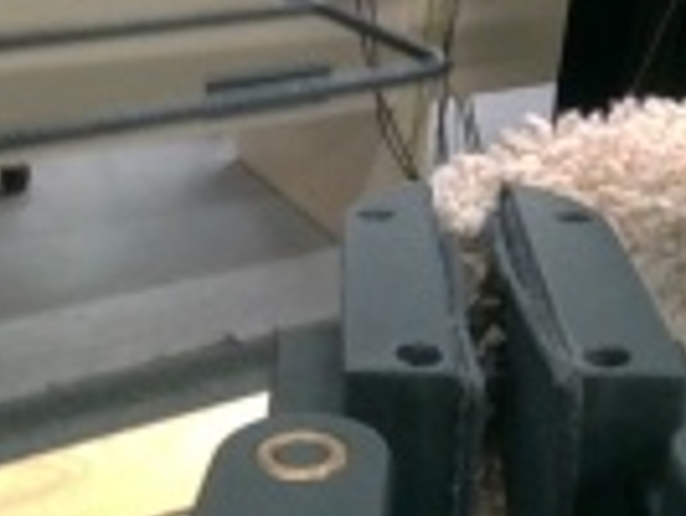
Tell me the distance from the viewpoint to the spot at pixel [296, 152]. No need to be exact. The depth is 2.1 meters.
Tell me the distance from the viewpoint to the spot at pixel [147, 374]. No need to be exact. The depth is 1.7 meters.
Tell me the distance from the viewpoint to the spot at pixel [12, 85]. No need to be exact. The depth is 1.5 meters.
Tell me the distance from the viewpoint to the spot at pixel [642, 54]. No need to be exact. The depth is 1.6 meters.
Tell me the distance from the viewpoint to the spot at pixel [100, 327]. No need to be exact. The depth is 1.8 meters.
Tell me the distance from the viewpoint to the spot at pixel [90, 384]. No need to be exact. The depth is 1.6 meters.
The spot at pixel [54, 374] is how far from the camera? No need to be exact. Roughly 1.6 meters from the viewpoint.
